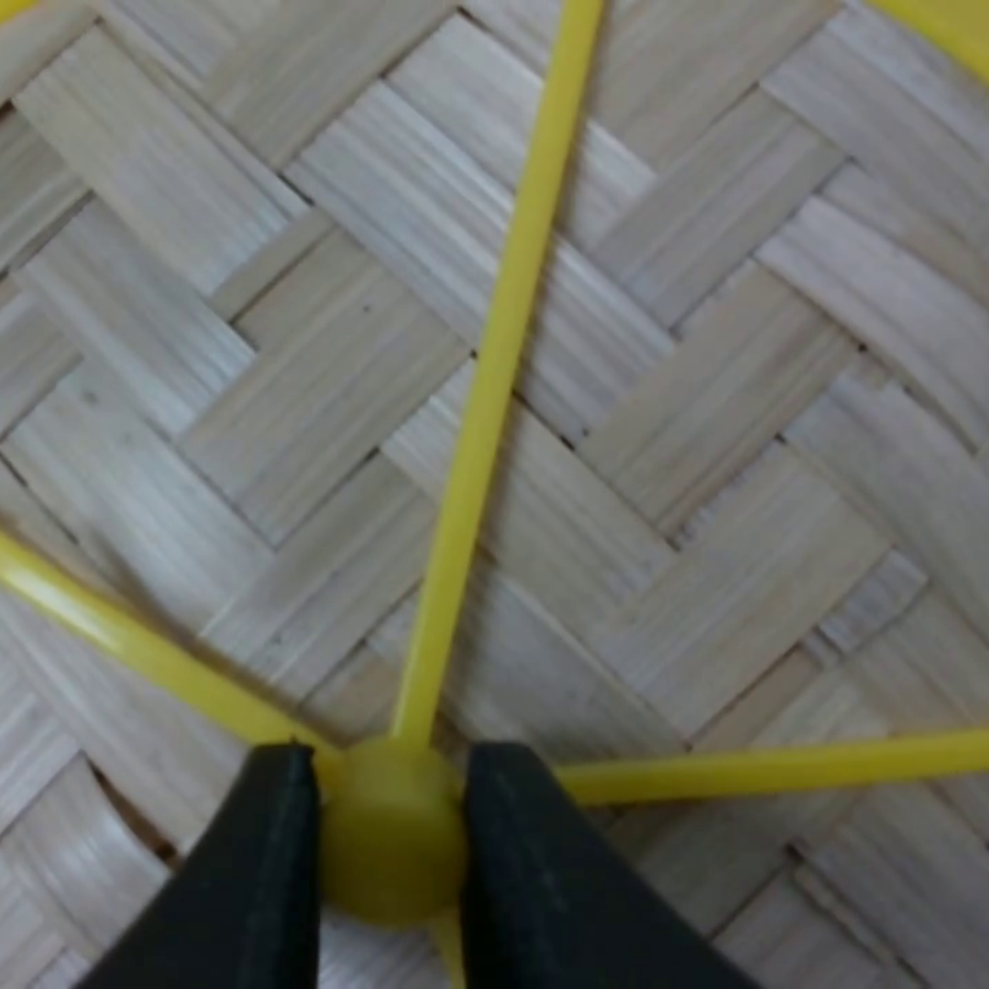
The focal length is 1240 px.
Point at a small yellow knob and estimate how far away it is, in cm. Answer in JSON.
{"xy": [390, 815], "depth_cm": 10.5}
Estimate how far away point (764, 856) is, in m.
0.12
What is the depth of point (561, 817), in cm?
9.8
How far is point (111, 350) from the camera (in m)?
0.14
